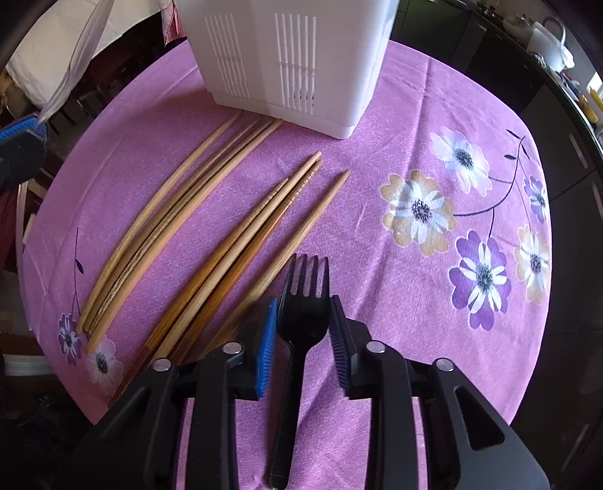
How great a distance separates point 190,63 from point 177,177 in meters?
0.204

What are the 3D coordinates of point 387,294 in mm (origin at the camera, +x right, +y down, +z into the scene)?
(52, 27, 129)

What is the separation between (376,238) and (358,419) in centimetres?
11.4

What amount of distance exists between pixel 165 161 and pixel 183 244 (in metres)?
0.080

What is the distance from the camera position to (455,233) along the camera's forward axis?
0.459ft

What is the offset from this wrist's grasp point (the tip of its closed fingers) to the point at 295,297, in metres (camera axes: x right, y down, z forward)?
(-0.003, -0.011, -0.011)

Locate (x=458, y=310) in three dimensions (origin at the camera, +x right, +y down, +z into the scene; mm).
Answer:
(106, 41, 125)

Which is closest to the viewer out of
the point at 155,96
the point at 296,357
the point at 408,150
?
the point at 296,357

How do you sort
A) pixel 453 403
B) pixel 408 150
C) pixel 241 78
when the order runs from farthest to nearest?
pixel 408 150, pixel 241 78, pixel 453 403

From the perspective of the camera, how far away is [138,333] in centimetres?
12.2

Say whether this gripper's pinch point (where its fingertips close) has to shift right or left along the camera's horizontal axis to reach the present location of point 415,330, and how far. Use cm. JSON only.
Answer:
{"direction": "right", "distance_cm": 7.0}

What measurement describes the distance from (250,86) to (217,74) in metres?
0.032

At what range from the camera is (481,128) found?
0.569ft

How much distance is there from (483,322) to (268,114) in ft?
0.747

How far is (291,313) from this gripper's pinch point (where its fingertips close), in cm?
1.7

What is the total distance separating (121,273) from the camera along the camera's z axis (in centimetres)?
13.2

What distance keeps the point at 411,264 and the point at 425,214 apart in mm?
40

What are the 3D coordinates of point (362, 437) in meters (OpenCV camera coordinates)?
(0.039, 0.117, 0.105)

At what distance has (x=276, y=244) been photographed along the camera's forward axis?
0.139 m

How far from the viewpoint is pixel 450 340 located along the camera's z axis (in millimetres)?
120

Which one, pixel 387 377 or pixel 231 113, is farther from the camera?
pixel 231 113

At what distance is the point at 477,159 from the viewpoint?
159 millimetres

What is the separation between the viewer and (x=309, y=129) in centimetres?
16.3

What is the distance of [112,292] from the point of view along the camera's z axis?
0.418 ft

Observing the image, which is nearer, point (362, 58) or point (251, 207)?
point (362, 58)

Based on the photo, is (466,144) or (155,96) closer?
(466,144)

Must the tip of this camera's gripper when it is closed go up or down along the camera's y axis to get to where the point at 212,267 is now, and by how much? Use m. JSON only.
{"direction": "up", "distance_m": 0.025}
